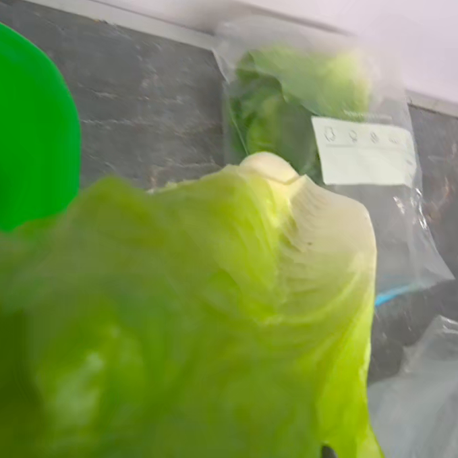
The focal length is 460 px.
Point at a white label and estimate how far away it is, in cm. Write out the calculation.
Location: (368, 152)
Edges: (364, 123), (364, 184)
Size in the image = 184 - 123 = 61 px
Actual size ~ 5.3 cm
Depth = focal length * actual size / size in the image = 460 * 5.3 / 61 = 40.0 cm
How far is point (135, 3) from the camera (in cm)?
45.5
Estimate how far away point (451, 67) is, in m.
0.636
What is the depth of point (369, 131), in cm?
40.3
